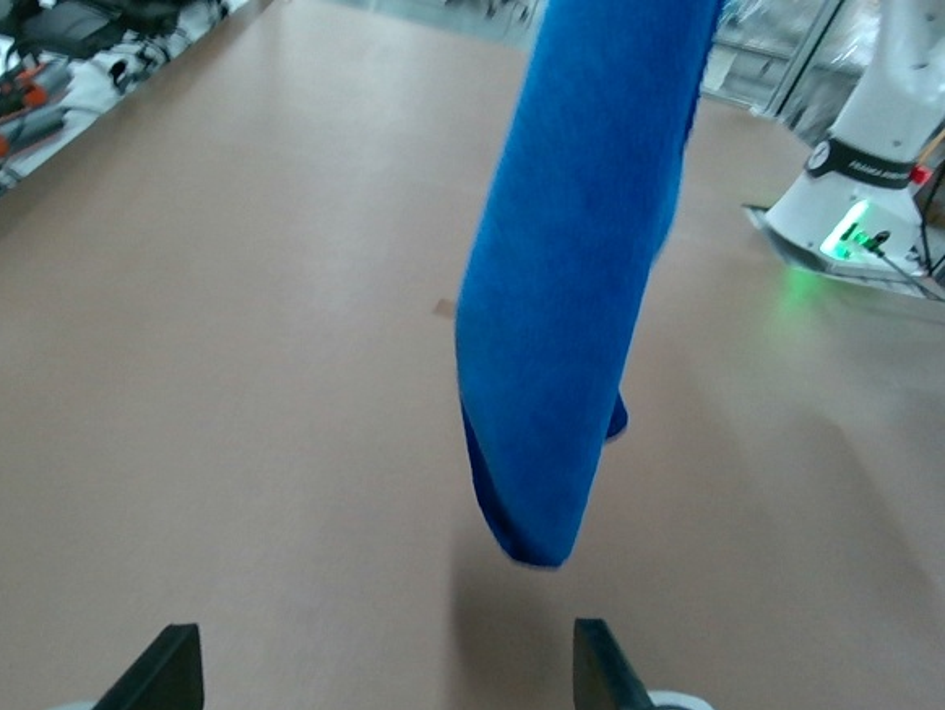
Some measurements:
the towel near [578, 277] from gripper fingertips (cm) = 13.3
